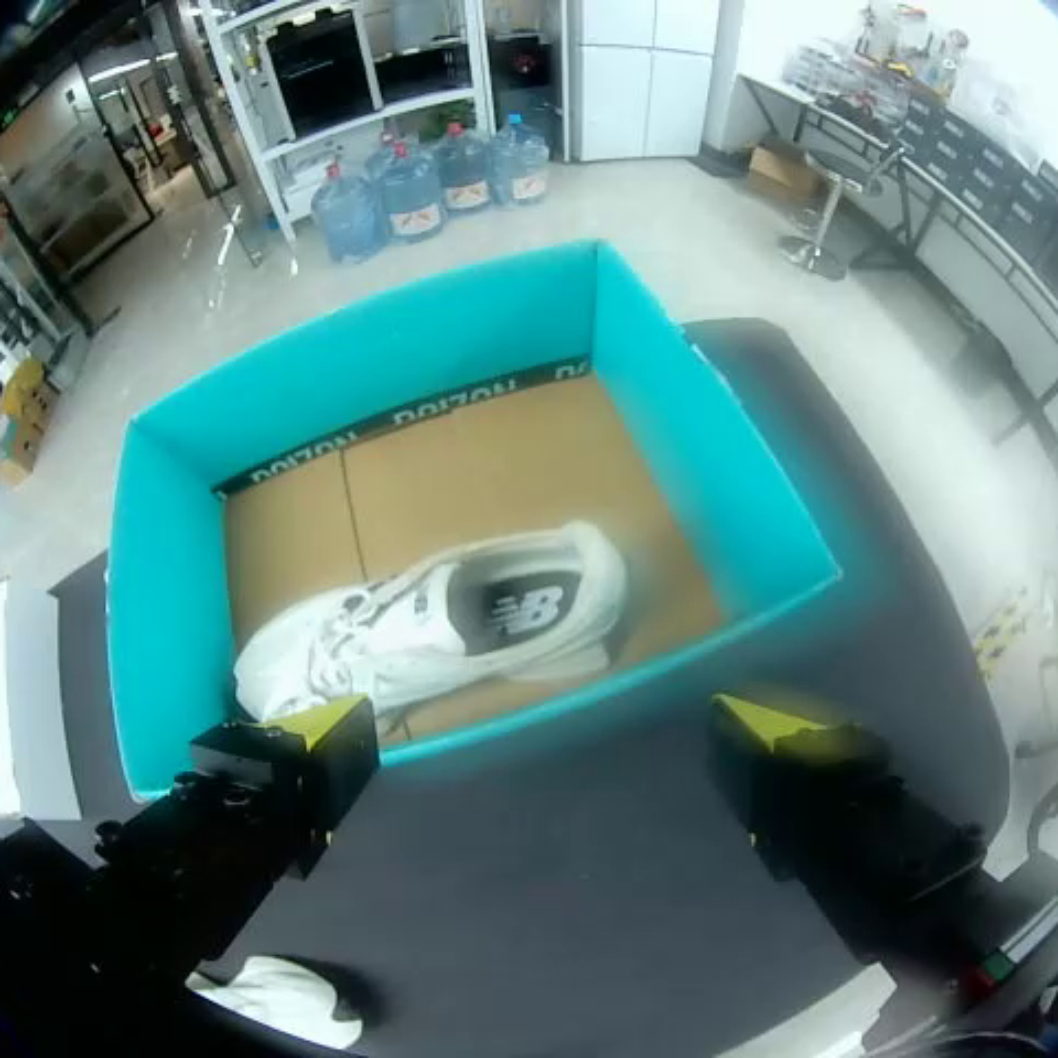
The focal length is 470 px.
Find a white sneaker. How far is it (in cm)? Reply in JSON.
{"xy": [521, 607], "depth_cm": 29.4}
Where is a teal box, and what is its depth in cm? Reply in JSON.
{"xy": [446, 331], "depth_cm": 33.1}
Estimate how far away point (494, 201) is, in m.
1.823
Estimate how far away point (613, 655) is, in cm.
33.2
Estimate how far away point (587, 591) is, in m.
0.242
